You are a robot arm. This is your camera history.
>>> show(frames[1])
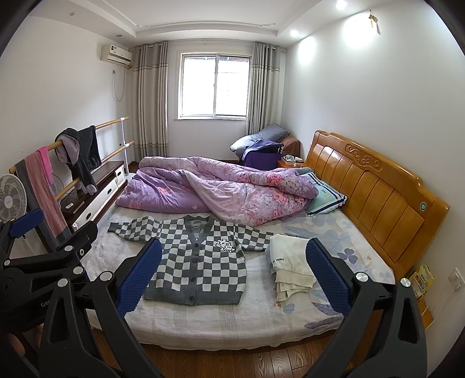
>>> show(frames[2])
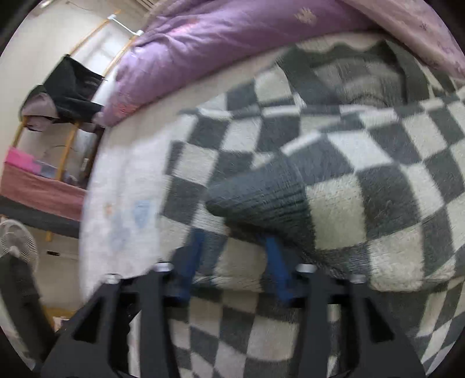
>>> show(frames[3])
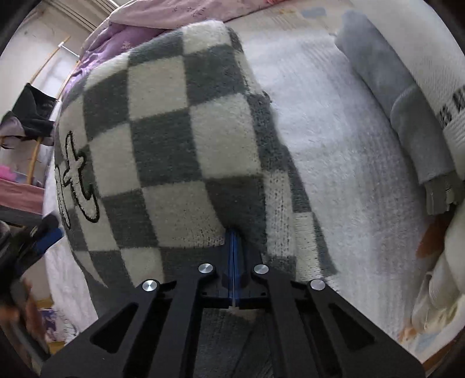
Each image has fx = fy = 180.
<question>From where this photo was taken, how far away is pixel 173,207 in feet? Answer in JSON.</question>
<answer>{"value_ft": 0.4}</answer>
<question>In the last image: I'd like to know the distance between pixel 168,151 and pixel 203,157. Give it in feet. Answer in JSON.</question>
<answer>{"value_ft": 0.1}</answer>
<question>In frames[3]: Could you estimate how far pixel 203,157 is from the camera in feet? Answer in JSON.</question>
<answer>{"value_ft": 0.4}</answer>
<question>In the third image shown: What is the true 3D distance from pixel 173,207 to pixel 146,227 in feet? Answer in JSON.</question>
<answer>{"value_ft": 0.1}</answer>
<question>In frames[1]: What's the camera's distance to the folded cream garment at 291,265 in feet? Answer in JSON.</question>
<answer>{"value_ft": 2.6}</answer>
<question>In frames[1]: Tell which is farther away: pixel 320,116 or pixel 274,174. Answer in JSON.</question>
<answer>{"value": "pixel 320,116"}</answer>
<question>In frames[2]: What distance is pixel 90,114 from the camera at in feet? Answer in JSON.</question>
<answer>{"value_ft": 3.1}</answer>
